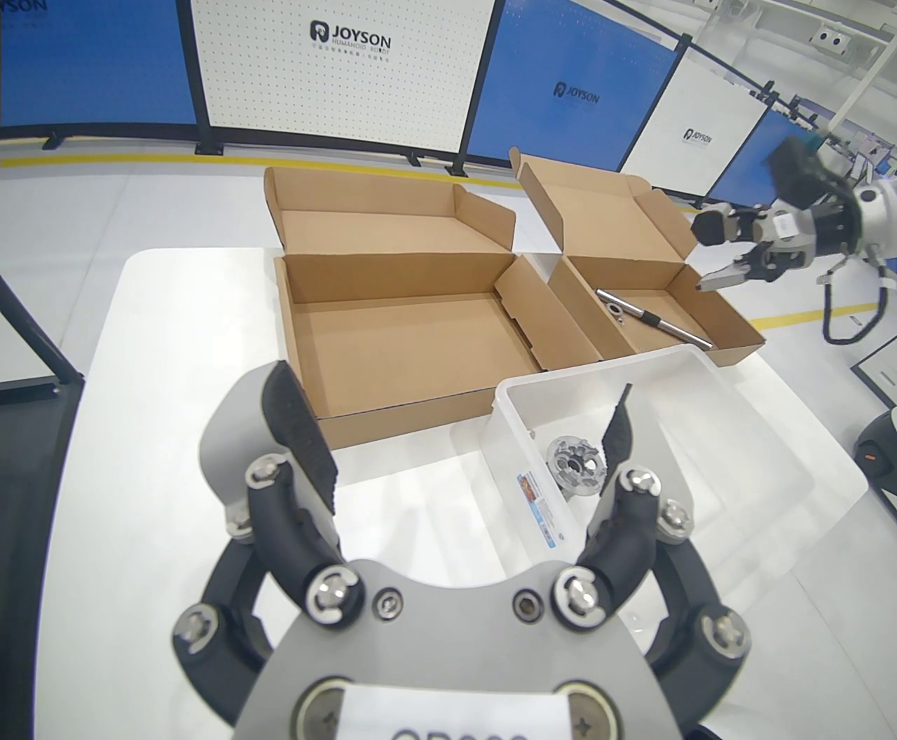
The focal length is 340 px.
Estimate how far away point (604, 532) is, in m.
0.076
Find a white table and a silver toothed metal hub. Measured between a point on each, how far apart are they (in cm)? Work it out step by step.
White table: pixel (162, 365), depth: about 34.4 cm
Silver toothed metal hub: pixel (574, 463), depth: about 32.7 cm
Offset in the image plane: about 43.9 cm
Depth offset = 34.4 - 32.7 = 1.7 cm
Total distance = sqrt(offset in the image plane^2 + depth offset^2) = sqrt(43.9^2 + 1.7^2) = 43.9 cm
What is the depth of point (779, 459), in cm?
33.1
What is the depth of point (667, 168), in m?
2.530
